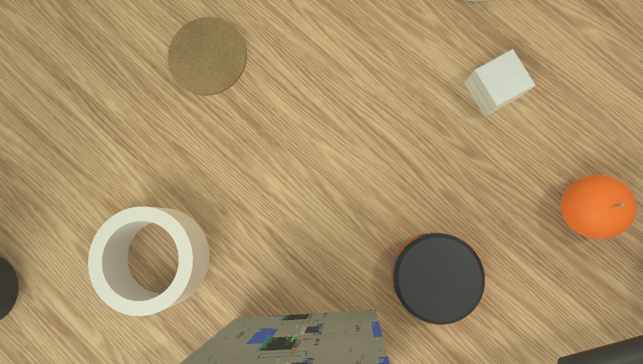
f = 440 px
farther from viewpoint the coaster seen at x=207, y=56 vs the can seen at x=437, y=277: coaster
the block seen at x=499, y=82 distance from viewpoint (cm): 41.3
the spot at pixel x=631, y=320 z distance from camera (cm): 42.4
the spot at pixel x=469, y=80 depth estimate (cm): 44.1
